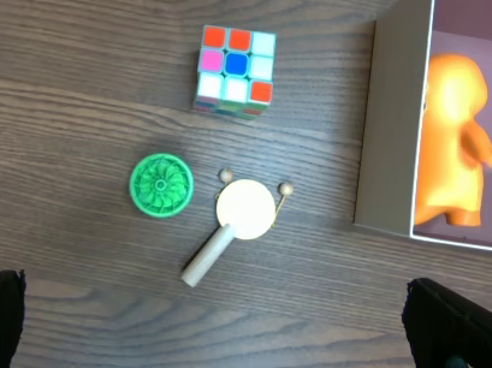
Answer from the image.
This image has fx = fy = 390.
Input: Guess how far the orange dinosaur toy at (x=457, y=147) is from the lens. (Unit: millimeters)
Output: 290 mm
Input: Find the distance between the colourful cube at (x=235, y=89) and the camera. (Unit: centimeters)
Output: 29 cm
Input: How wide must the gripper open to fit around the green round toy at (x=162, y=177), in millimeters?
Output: 52 mm
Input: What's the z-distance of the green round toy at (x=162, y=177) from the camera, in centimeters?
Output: 32 cm
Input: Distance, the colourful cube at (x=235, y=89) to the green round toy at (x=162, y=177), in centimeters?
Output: 9 cm
